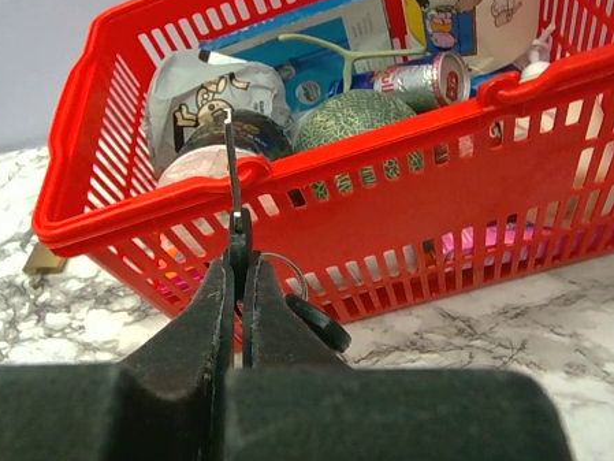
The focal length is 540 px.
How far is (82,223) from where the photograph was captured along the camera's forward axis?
1.036 feet

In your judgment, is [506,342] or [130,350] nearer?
[506,342]

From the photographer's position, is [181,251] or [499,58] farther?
[499,58]

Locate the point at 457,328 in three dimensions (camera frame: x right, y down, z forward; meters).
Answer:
(0.129, 0.084, 0.477)

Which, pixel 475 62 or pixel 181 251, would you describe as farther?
pixel 475 62

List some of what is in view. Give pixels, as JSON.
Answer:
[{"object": "key", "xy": [234, 167]}]

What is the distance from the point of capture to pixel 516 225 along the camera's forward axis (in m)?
0.417

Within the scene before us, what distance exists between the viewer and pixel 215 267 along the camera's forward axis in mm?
138

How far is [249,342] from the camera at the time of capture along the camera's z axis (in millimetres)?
92

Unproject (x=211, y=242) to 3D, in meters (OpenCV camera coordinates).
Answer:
(-0.066, 0.008, 0.364)

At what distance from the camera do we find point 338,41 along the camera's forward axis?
541 millimetres

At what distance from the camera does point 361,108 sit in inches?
17.19

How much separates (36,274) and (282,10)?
1.465 ft

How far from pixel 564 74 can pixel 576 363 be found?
0.809 ft

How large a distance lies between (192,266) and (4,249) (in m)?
0.478

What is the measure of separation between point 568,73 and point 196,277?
10.84 inches

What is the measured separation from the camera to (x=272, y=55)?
0.540 metres

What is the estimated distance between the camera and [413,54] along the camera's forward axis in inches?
20.11
